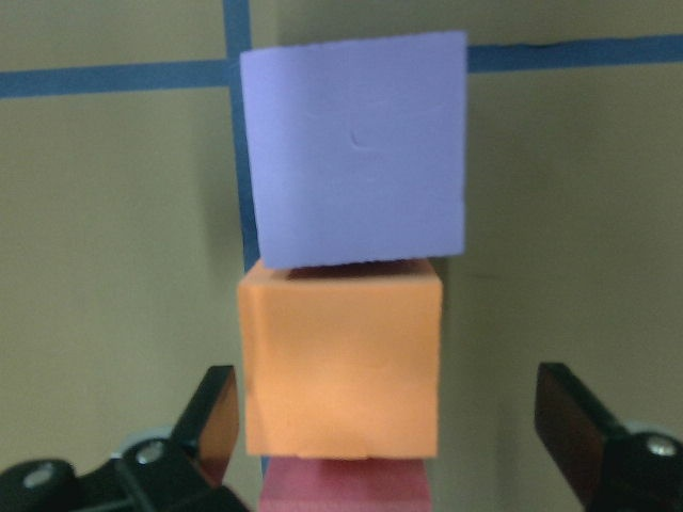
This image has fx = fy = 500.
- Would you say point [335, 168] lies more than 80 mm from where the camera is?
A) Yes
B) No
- A
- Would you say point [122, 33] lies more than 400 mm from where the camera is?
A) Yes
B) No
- B
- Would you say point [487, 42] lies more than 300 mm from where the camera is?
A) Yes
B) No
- B
